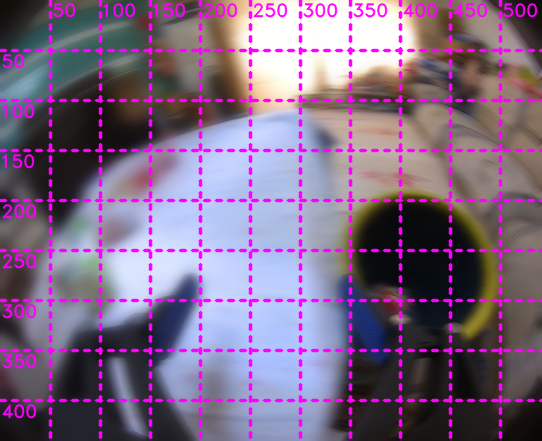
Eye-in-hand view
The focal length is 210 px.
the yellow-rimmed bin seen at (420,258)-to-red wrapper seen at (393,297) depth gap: 0.050m
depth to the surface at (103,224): 0.233m
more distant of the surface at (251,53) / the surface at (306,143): the surface at (251,53)
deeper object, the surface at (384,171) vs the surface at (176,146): the surface at (384,171)
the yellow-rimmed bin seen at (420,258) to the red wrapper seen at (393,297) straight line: 0.101m
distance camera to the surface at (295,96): 2.347m
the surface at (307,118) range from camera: 0.401m
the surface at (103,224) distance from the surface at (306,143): 0.373m
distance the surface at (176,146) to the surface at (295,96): 2.472m
